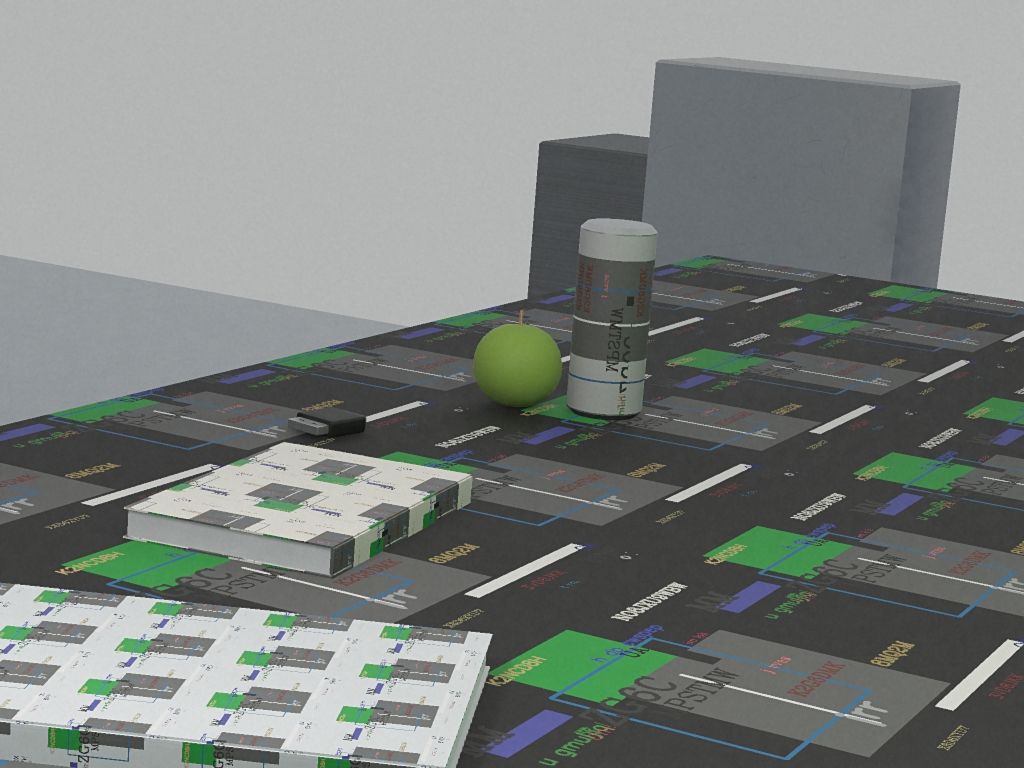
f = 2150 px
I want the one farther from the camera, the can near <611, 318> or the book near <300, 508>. The can is further away.
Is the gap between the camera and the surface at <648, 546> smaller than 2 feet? no
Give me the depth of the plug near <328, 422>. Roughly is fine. I'd estimate 5 feet.
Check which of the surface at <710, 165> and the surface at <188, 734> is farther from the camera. Probably the surface at <710, 165>.
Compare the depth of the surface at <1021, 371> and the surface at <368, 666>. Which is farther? Looks like the surface at <1021, 371>.
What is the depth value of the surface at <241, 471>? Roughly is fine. Somewhere near 4 feet.
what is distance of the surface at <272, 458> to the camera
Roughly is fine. About 4 feet from the camera.
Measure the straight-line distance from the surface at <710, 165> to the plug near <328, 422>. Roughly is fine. Approximately 4 feet.
